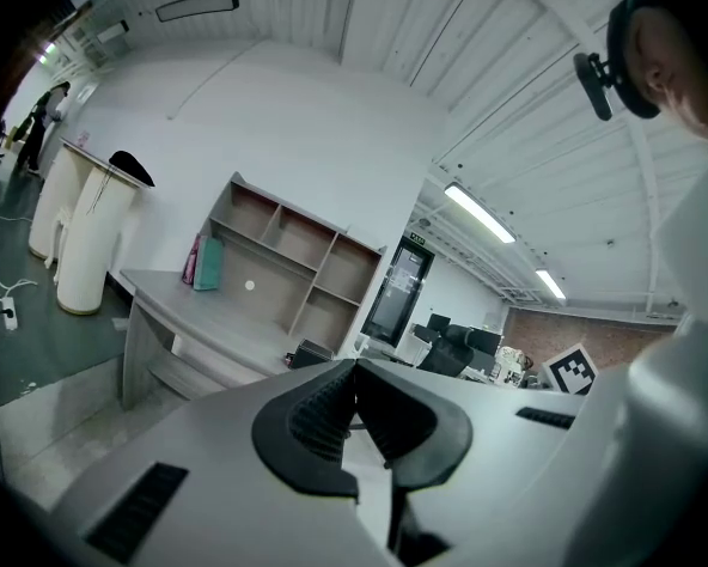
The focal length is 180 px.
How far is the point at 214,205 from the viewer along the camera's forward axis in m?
0.69

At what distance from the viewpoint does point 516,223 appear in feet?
6.80

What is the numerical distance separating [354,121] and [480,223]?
8.373 feet

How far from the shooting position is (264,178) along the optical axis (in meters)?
0.87

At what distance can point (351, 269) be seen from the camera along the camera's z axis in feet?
3.22

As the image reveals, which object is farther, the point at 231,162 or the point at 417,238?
the point at 417,238

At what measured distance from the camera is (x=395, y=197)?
103.0cm

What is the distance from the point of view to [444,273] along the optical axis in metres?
4.03

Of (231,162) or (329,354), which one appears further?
(231,162)

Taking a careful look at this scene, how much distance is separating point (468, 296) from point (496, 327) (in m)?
1.62

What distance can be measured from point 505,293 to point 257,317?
564.3 centimetres

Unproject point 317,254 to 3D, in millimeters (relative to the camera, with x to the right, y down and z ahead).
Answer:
(-195, -156, 944)

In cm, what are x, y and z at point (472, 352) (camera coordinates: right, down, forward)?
(86.3, 51.1, 114.2)

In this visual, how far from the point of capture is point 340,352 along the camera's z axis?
873 millimetres

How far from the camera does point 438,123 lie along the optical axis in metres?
1.11

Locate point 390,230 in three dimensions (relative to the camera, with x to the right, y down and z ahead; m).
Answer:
(0.216, -0.315, 1.027)

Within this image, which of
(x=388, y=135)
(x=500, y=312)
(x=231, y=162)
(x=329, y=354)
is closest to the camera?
(x=329, y=354)

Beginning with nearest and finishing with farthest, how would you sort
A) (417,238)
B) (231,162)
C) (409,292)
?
(231,162)
(417,238)
(409,292)

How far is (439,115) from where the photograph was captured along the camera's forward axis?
1117 millimetres

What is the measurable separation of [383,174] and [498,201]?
80.48 inches

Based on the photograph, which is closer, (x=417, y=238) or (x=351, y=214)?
(x=351, y=214)

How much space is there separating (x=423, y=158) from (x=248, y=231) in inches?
49.30

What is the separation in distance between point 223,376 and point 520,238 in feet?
12.48
